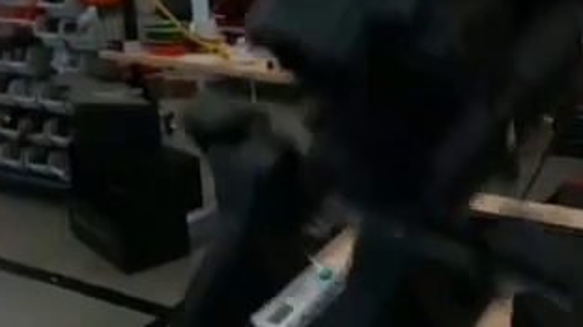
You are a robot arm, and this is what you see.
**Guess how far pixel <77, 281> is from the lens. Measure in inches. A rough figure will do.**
About 95in.

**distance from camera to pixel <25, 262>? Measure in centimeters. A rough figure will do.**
259cm, roughly.

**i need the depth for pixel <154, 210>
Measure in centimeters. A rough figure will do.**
Estimated at 237cm.

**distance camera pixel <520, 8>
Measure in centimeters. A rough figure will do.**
21cm from the camera.

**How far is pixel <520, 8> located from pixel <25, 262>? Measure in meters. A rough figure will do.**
approx 2.67m

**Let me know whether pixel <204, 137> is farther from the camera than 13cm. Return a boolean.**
True

